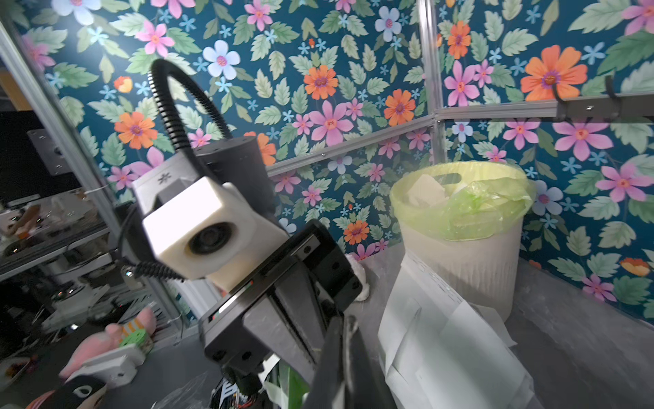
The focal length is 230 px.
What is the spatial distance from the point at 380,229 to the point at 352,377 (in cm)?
85.3

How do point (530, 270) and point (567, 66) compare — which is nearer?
point (567, 66)

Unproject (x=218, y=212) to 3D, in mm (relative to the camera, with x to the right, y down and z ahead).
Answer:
(-48, 5, 93)

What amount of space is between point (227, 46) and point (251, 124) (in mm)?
191

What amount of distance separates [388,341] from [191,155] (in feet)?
1.379

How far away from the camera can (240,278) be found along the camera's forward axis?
0.147 m

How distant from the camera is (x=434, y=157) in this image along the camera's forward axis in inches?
34.45

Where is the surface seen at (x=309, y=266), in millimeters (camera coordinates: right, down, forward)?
(-20, 45, 166)

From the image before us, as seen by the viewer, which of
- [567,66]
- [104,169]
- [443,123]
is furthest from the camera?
[443,123]

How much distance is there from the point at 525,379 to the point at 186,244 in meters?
0.303

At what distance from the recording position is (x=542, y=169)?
55.6 centimetres

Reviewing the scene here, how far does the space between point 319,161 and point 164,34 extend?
495mm

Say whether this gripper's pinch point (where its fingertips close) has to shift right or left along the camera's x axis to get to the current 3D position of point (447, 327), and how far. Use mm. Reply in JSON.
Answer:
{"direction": "right", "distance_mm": 147}

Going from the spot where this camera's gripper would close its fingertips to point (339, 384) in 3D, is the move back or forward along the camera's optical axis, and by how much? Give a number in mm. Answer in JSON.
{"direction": "back", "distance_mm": 31}

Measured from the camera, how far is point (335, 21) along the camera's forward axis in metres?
0.671

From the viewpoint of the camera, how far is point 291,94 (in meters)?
0.684

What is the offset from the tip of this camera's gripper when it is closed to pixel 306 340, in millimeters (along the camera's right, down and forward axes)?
(-17, 18, 24)

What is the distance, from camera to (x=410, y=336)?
0.361m

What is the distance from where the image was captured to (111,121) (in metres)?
0.571

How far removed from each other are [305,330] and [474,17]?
30.81 inches

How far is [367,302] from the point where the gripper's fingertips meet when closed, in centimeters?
62.1

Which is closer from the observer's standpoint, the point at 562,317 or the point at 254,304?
the point at 254,304

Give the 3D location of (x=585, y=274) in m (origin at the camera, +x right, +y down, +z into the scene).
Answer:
(0.580, 0.166, 0.534)

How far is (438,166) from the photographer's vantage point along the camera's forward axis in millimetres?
602

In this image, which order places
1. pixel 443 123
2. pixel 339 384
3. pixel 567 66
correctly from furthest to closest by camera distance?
pixel 443 123
pixel 567 66
pixel 339 384

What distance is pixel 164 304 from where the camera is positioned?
68.1 cm

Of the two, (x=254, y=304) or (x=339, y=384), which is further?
(x=254, y=304)
